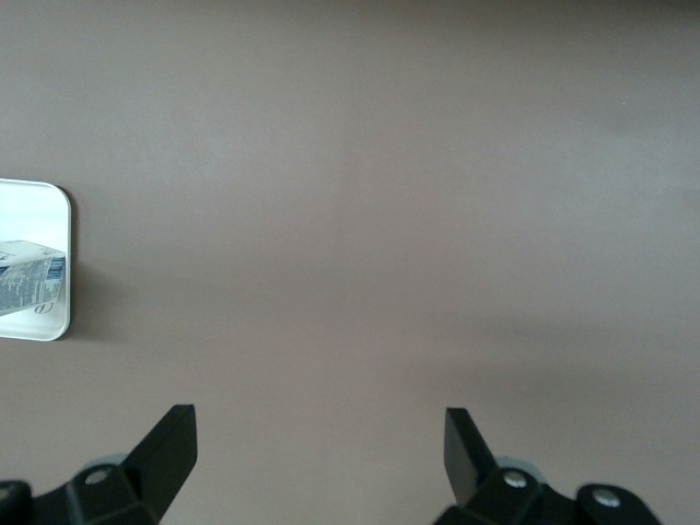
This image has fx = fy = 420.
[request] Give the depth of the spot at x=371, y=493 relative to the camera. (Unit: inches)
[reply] 24.1
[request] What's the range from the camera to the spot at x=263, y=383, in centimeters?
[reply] 59.7
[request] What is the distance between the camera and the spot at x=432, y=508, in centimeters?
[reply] 61.1
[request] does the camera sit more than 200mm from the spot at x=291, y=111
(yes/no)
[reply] yes
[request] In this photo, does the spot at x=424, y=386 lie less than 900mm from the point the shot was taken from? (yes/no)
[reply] yes
